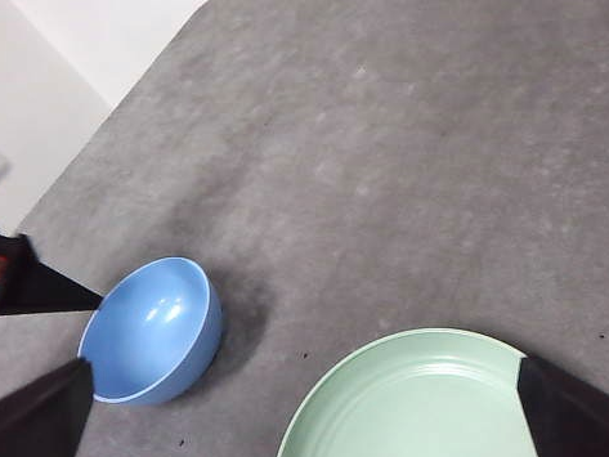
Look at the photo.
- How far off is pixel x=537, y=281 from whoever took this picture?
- The camera is 406 mm from pixel x=537, y=281.
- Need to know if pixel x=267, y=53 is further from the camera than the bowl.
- yes
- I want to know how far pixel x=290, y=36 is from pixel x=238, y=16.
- Straight line: 160 mm.
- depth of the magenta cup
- There isn't a magenta cup in this view.
